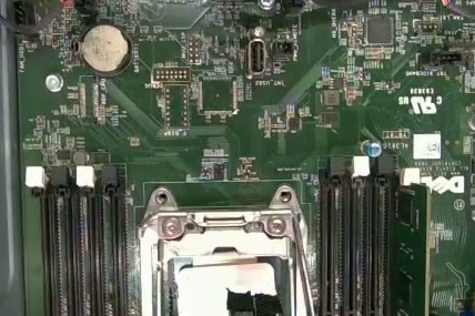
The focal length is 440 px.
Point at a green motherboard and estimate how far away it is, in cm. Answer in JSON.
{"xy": [198, 93], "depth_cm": 19.9}
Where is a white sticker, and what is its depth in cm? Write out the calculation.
Location: (426, 144)
Endpoints: (413, 146), (441, 146)
Apparent size = 441 - 413 = 28 px
Real size ≈ 1.3 cm
Distance = focal length * real size / apparent size = 440 * 1.3 / 28 = 20.4 cm
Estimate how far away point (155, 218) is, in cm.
19.8
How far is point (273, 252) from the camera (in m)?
0.197
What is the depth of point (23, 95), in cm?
19.6
